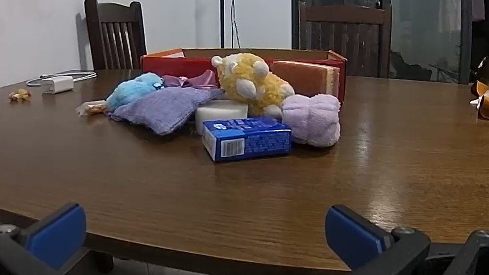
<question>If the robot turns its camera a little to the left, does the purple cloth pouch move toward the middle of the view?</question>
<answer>Yes.</answer>
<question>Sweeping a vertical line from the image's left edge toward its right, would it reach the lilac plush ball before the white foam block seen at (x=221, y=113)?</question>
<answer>No.</answer>
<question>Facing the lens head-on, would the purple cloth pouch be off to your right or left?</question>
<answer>Right.</answer>
